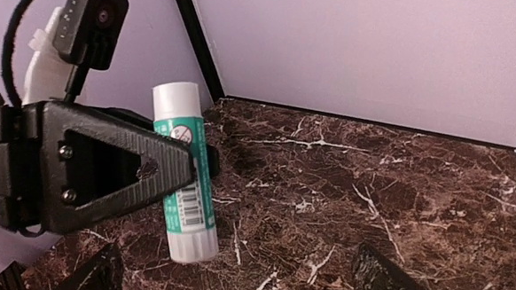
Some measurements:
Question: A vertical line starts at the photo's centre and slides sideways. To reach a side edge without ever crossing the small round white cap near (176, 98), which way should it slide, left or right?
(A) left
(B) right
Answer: B

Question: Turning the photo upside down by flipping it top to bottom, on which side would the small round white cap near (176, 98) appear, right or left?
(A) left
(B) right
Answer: A

